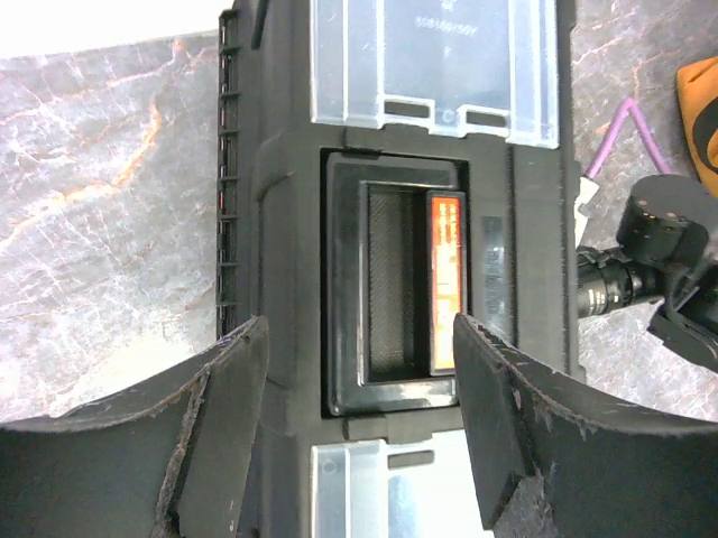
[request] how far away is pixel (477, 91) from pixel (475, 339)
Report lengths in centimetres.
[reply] 16.0
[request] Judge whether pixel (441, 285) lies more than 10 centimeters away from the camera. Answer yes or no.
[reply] yes
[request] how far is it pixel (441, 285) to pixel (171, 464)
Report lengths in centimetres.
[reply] 16.3
